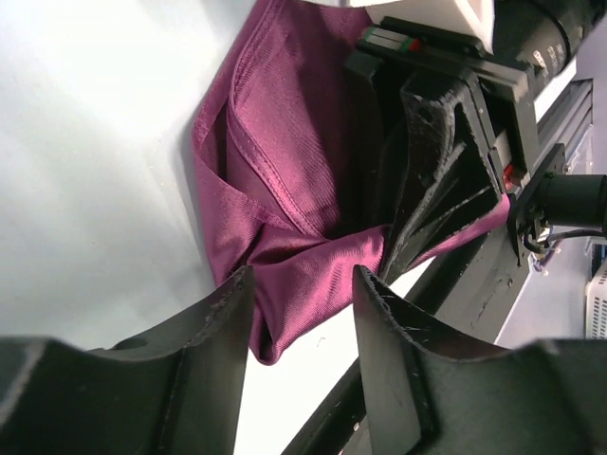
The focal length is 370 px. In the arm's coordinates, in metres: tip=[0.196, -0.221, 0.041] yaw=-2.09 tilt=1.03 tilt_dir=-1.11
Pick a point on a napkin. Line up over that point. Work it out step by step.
Napkin: at (285, 171)
Where the gripper would land: (272, 266)
Error right in the picture: about 0.021 m
Error up in the picture: about 0.042 m
Picture right, in the arm's axes = (cos(yaw), sin(yaw)) = (cos(-2.09), sin(-2.09)) = (-0.496, -0.868)
Picture up, in the arm's axes = (-sin(yaw), cos(yaw)) = (0.868, -0.496)
Move = error right * picture right + error up * picture up = 0.021 * (-0.496, -0.868) + 0.042 * (0.868, -0.496) = (0.026, -0.039) m
Goal = tip + move = (0.196, -0.221) + (0.026, -0.039) = (0.222, -0.260) m
Length of the move = sqrt(0.026^2 + (-0.039)^2) = 0.047 m
Lined up already (within 0.02 m)? 0.047 >= 0.02, so no
